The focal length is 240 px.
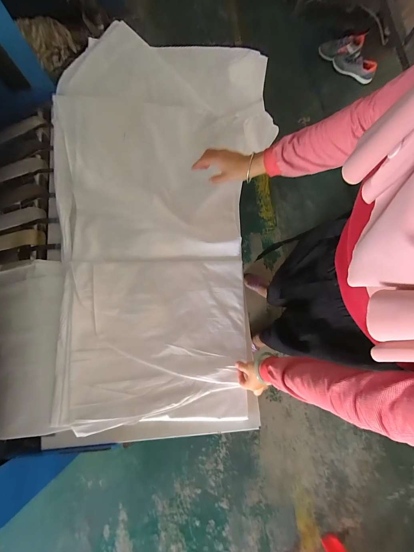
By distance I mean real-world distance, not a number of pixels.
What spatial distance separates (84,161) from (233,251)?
46.1 cm

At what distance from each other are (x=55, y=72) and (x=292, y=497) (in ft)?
9.389

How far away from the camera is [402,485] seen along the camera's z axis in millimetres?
1133

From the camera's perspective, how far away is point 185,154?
667 millimetres

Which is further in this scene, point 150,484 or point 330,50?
point 330,50

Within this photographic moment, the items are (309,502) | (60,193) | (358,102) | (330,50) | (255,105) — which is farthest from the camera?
(330,50)

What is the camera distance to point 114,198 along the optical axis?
0.656 m

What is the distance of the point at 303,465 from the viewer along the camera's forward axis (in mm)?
1134

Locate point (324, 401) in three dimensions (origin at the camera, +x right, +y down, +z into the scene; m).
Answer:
(0.187, 0.202, 0.381)

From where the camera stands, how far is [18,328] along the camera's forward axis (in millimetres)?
588

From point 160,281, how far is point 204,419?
0.375 meters

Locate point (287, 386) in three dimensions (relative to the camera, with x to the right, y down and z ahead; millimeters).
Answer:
(151, 210, 448)

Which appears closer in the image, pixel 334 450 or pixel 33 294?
pixel 33 294

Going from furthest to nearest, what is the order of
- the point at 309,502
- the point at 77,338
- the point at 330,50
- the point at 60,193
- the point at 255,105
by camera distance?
the point at 330,50, the point at 309,502, the point at 255,105, the point at 60,193, the point at 77,338

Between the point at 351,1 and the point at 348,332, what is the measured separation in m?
2.304

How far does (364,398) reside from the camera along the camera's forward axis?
328mm

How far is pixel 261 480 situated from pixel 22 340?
4.001 ft

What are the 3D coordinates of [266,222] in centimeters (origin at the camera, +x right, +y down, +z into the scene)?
(33.5, -30.2, 141.9)

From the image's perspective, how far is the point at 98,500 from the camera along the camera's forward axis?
3.510 feet

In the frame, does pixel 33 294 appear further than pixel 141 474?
No

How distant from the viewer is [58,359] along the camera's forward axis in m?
0.566

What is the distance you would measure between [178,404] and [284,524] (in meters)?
1.103

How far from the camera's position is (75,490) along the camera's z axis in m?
1.086
